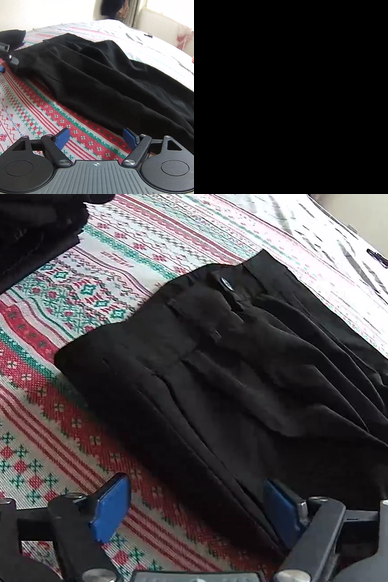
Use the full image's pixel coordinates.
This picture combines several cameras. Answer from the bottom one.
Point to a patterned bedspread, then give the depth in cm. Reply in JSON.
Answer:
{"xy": [1, 405], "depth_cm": 15.9}

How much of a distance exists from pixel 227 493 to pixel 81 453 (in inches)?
3.04

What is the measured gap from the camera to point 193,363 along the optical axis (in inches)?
8.62

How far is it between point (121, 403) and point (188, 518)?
0.069 meters

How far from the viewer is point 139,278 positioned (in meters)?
0.291

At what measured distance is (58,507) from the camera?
0.293 feet

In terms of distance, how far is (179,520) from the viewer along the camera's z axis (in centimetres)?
16.0

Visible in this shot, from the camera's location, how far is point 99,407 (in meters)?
0.174

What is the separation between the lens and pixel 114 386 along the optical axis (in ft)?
0.556

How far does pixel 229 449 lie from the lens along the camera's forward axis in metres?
0.184

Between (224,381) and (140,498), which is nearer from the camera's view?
(140,498)

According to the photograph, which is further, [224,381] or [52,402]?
[224,381]

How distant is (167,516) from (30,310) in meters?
0.169

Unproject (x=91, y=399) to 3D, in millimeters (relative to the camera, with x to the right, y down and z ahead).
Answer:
(-56, 6, 174)

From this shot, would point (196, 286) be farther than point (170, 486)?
Yes

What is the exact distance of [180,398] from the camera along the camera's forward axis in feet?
0.626

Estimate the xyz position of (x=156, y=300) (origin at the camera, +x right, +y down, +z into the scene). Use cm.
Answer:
(-2.9, -6.8, 24.9)

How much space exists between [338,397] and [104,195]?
25.4 cm
